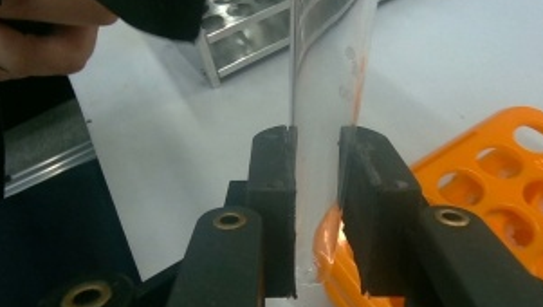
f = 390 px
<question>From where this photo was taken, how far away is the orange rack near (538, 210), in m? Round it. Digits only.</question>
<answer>0.14</answer>
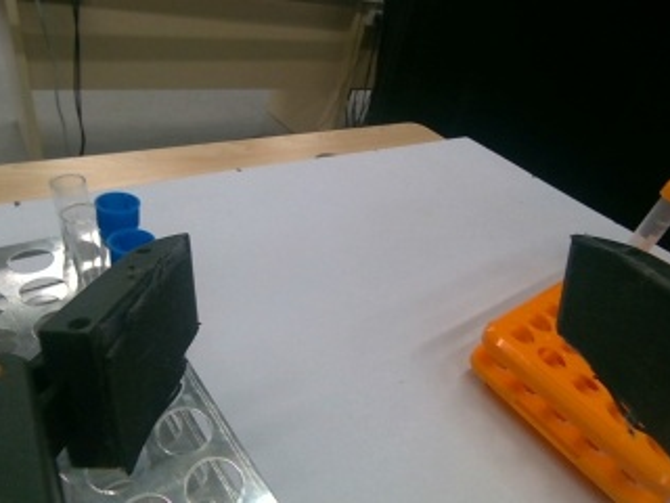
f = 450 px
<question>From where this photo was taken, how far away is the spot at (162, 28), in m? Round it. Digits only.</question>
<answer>1.41</answer>
